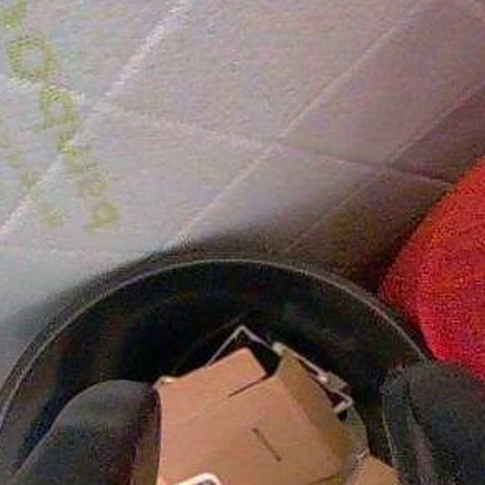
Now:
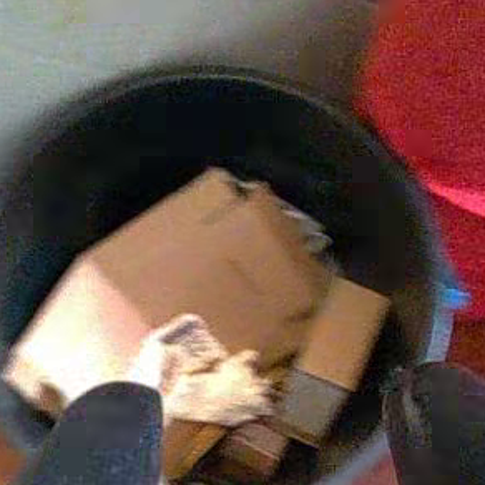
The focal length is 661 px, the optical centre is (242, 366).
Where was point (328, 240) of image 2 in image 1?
[351, 401]
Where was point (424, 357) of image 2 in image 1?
out of view
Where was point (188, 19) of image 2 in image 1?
[222, 206]
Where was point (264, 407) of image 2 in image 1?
out of view
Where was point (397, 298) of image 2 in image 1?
out of view
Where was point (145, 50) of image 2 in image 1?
[175, 233]
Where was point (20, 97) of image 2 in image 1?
[43, 282]
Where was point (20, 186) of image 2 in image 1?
[38, 365]
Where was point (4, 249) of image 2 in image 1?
[18, 430]
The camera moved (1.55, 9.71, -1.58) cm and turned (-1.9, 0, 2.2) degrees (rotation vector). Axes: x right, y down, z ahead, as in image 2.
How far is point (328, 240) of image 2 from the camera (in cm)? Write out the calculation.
In image 1: (351, 401)
Lens distortion: small
Corrected for the turn = (351, 401) rotated by (1.9, 0, -2.2) degrees = (352, 375)
Shift in y = 375 - 240 = 135 px
Pixels from centre = 375 - 366 = 9 px
Depth = (focal length * move down - pixels from centre * move ahead) / shift = (661 * 9.71 - 9 * (-1.58)) / 135 = (6418.31 - (-14.22)) / 135 = 6432.53 / 135 = 47.6 cm
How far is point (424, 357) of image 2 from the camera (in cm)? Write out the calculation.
In image 1: out of view, so can't triangulate
Depth: about 36.4 cm
